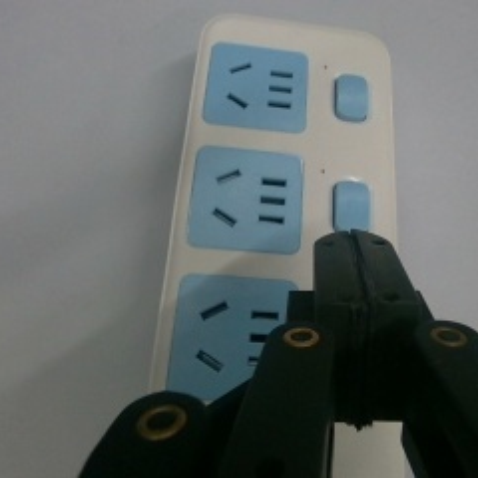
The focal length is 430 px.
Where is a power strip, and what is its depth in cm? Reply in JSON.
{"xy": [285, 180], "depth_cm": 13.9}
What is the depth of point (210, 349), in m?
0.12
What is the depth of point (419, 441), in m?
0.07
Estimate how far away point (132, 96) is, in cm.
17.4
